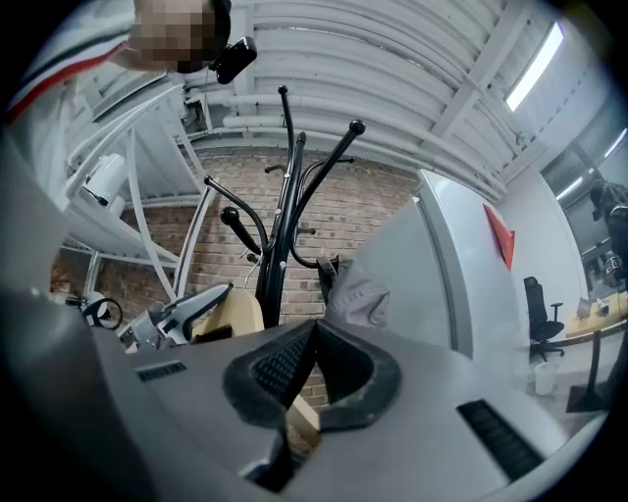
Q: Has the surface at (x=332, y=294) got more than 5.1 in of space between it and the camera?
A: yes
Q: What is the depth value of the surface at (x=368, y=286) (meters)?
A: Looks like 0.213 m.
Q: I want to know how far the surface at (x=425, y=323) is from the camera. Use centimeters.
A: Somewhere near 23.7 cm.
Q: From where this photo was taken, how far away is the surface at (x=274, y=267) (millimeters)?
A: I'd say 244 mm.
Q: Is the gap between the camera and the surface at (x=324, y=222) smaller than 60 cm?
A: no
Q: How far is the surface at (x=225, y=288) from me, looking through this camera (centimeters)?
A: About 17.0 cm from the camera.
